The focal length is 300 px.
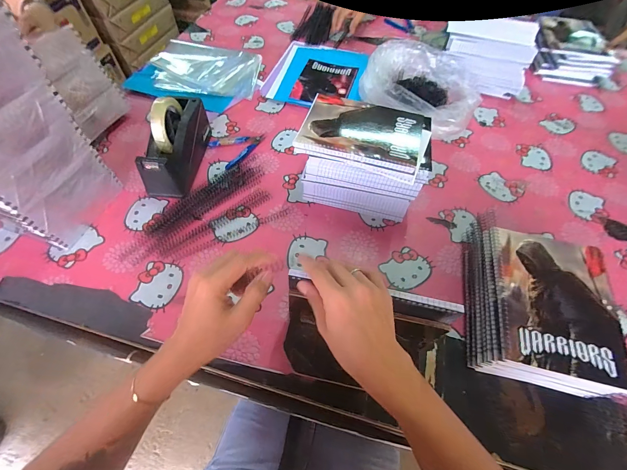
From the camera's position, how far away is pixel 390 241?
56.0 centimetres

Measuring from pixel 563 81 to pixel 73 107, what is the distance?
4.112 feet

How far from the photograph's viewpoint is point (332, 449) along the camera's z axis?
0.520 metres

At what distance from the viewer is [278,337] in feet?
1.520

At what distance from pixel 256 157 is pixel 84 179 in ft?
1.030

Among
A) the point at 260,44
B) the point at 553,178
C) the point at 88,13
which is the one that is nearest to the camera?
the point at 553,178

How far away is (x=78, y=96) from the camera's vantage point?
618mm

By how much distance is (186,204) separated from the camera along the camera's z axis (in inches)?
23.02

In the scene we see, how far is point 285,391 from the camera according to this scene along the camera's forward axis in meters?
0.437

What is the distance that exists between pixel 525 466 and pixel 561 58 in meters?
1.000

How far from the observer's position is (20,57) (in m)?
0.379

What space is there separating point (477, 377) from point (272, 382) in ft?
0.979

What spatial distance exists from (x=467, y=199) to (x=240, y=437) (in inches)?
24.79

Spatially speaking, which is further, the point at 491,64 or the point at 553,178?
the point at 491,64

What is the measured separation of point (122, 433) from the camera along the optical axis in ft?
0.999

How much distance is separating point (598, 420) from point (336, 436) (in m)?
0.380

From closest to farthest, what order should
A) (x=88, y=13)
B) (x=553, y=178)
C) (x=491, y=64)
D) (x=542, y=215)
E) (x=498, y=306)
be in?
(x=498, y=306)
(x=542, y=215)
(x=553, y=178)
(x=491, y=64)
(x=88, y=13)

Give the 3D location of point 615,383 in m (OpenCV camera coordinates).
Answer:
(0.354, 0.174, 0.353)

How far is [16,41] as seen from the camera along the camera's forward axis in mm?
372

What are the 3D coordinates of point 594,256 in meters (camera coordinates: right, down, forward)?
(0.413, 0.032, 0.442)

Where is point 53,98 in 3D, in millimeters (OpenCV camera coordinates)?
(-373, -196, 433)

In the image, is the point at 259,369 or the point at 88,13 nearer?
the point at 259,369

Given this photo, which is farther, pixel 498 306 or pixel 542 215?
pixel 542 215
